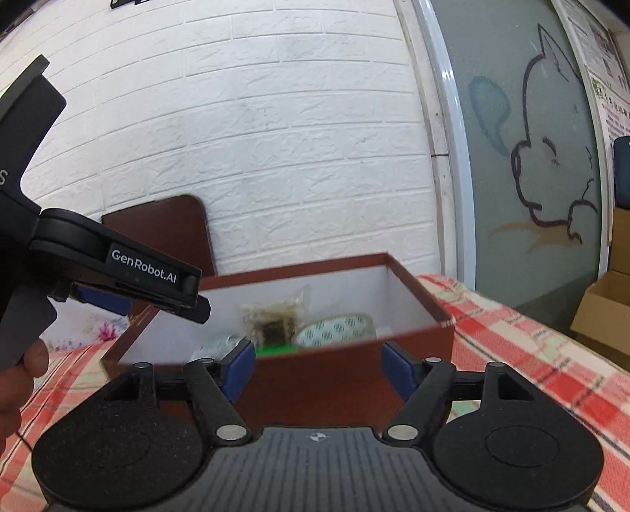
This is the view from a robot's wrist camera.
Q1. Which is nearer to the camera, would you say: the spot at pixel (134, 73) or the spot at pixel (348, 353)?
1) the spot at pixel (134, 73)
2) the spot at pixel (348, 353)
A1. 2

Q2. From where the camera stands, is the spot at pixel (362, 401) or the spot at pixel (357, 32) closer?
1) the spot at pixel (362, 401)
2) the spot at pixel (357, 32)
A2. 1

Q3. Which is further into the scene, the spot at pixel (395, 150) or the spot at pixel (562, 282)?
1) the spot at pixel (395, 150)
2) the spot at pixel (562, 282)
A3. 2

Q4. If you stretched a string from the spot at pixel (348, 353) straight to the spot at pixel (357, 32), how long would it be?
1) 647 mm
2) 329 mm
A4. 1

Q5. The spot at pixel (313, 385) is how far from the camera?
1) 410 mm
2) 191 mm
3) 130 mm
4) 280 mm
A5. 2

